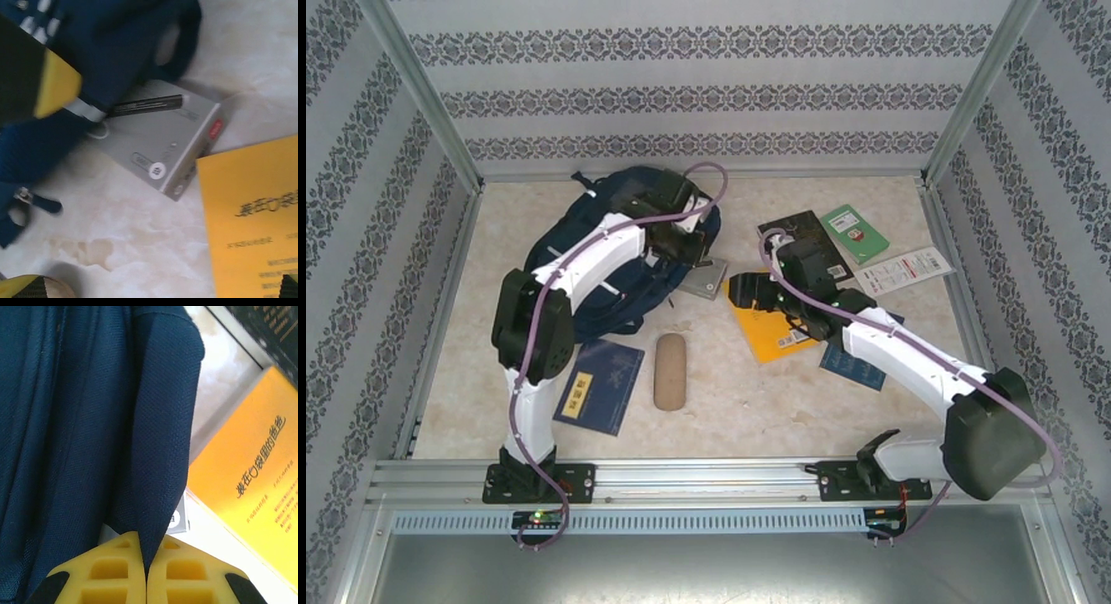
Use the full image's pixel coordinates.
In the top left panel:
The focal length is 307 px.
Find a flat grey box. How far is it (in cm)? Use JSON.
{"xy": [162, 140], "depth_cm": 25.4}
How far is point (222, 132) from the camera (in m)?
0.271
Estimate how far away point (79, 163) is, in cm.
32.3
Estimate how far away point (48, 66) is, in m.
0.152
